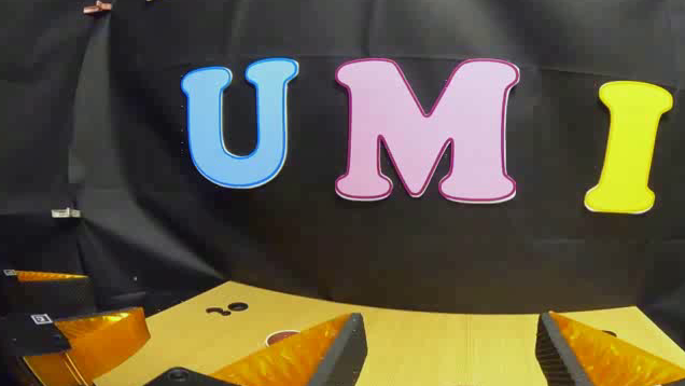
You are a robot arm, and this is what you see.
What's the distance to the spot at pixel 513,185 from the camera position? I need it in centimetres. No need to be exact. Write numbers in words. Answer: sixty centimetres
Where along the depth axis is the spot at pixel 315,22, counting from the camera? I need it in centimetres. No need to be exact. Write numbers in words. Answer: sixty-six centimetres
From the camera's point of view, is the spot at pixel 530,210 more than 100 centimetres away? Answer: nope
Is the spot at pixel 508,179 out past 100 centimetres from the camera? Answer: nope
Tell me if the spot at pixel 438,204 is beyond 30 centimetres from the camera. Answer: yep
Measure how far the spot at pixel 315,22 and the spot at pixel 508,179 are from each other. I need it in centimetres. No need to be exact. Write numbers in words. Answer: fifty-five centimetres
